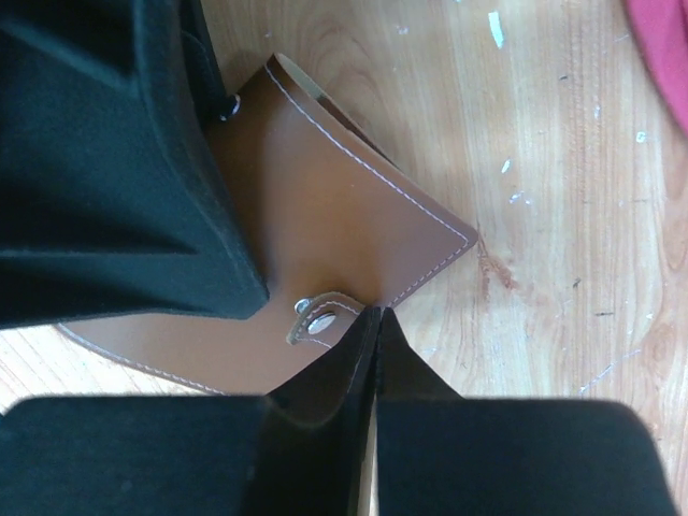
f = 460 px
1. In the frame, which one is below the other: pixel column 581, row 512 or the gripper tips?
pixel column 581, row 512
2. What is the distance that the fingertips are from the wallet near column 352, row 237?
3.3 cm
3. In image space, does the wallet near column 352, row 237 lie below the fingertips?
no
